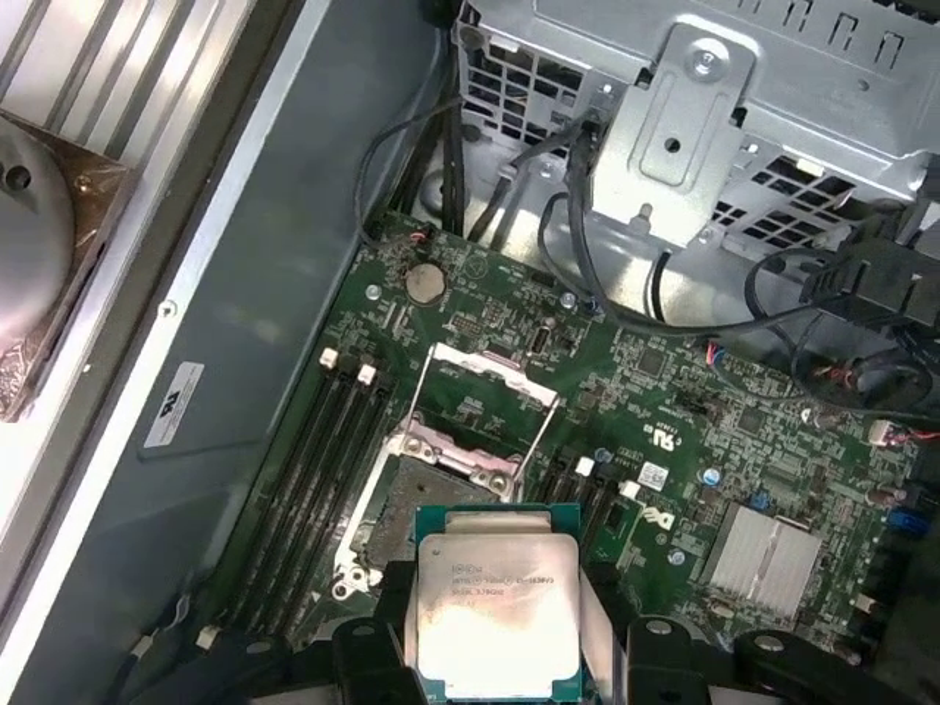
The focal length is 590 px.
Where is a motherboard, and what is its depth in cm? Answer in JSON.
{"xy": [461, 382], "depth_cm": 30.1}
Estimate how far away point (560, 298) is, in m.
0.303
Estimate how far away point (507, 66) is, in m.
0.251
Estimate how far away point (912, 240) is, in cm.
22.8
